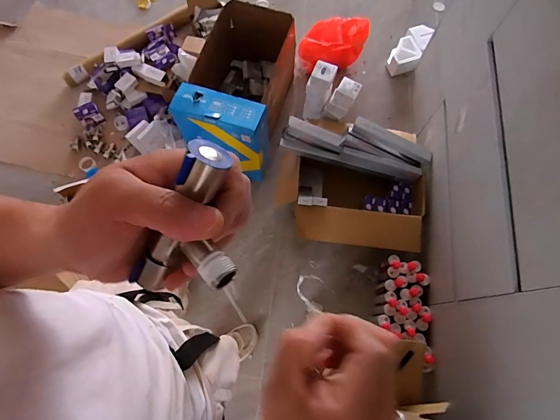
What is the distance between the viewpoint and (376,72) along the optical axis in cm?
186.5

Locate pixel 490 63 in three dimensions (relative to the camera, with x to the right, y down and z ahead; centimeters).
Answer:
(66.2, -46.0, 108.1)

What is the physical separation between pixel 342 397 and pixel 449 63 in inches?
57.16

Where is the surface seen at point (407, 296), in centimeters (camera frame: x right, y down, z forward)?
(47.3, 32.1, 127.8)

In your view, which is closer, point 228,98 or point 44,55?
point 228,98

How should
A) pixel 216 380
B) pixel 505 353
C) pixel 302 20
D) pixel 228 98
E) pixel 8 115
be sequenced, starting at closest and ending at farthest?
1. pixel 216 380
2. pixel 505 353
3. pixel 228 98
4. pixel 8 115
5. pixel 302 20

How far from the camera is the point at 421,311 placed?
4.112 feet

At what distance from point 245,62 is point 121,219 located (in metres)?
1.707

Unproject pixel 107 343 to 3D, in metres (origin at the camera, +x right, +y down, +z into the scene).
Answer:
(-0.177, 0.137, 0.352)

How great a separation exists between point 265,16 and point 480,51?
2.948 ft

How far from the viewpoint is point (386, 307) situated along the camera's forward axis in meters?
1.279

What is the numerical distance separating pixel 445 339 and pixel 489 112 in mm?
768

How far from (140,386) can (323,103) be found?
1.406m

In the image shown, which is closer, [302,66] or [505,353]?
[505,353]

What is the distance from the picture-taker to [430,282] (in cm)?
127.1

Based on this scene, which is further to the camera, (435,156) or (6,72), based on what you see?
(6,72)

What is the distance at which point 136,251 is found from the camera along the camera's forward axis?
235 millimetres

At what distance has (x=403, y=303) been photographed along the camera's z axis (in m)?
1.272

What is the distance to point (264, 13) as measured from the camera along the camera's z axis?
5.019 ft

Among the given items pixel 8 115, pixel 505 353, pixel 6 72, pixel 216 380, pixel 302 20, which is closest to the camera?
pixel 216 380

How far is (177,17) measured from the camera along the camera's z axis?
187.6cm

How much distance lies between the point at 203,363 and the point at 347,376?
430 mm

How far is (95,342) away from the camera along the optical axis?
0.335 m
